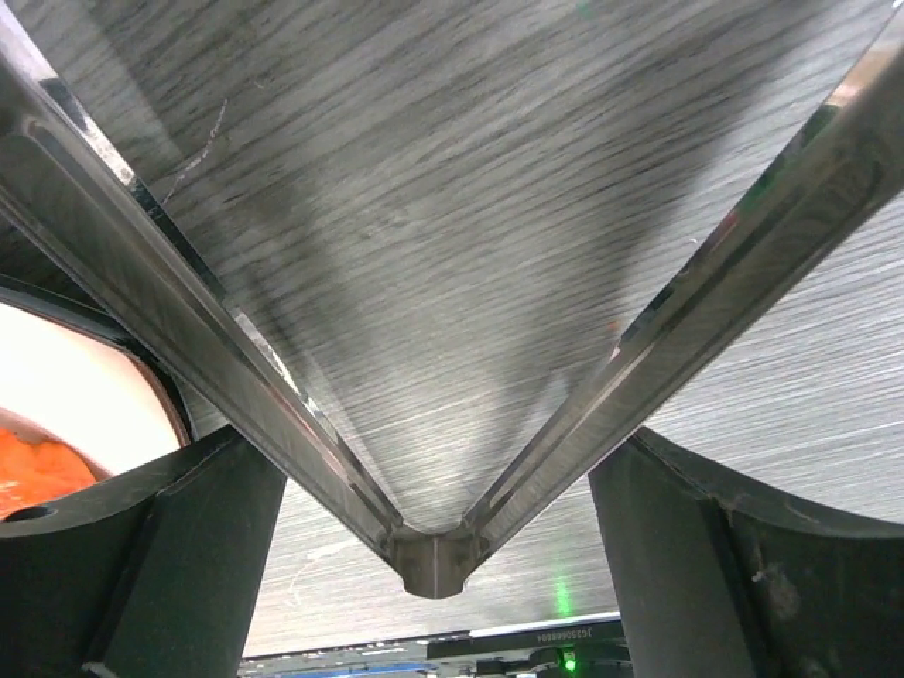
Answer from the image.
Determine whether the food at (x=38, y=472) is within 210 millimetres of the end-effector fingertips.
Yes.
